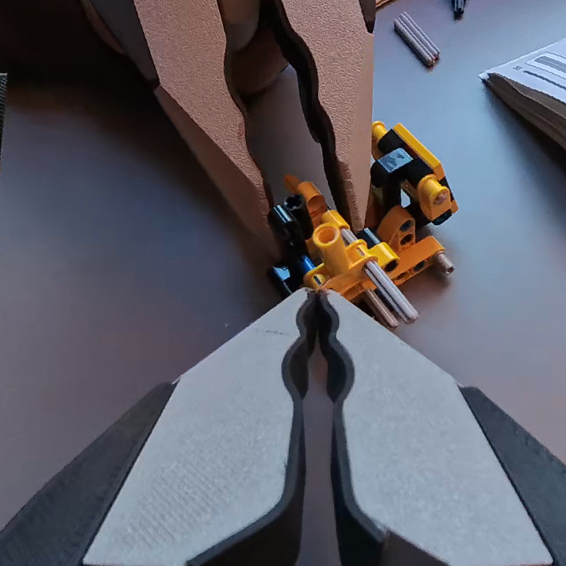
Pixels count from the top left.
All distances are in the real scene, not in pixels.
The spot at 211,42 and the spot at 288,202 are 5.3 cm apart.
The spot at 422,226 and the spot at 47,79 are 26.0 cm apart.
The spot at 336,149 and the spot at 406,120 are 9.1 cm apart.
